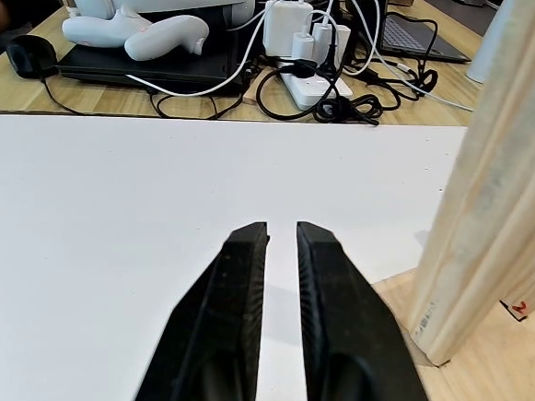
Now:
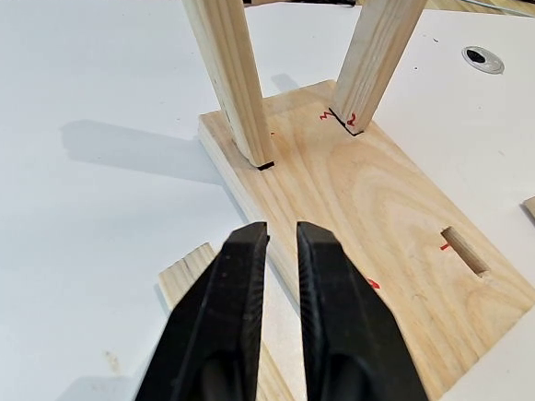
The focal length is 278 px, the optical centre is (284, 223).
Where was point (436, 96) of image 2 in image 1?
hidden
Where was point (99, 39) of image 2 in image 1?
[143, 166]
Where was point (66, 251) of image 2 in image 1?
out of view
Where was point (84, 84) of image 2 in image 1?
[124, 213]
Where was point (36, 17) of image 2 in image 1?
[86, 141]
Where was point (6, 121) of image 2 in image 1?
[46, 251]
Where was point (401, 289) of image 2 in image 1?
out of view
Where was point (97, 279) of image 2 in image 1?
out of view
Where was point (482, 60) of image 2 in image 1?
hidden
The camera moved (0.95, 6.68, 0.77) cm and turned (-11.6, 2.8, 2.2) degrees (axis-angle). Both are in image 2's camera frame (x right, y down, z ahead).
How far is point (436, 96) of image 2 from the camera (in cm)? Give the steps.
In image 1: hidden, so can't triangulate
Depth ≈ 31.5 cm
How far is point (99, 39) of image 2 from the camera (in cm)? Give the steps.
In image 1: (143, 166)
Lens distortion: small
Corrected for the turn = (143, 166) rotated by (11.6, -2.8, -2.2) degrees = (112, 108)
Shift in y = 108 - 39 = 69 px
Pixels from centre = 108 - 223 = -115 px
Depth = (focal length × move down - pixels from centre × move ahead) / shift = (278 × 6.68 - (-115) × 0.77) / 69 = (1857.04 - (-88.55)) / 69 = 1945.59 / 69 = 28.2 cm
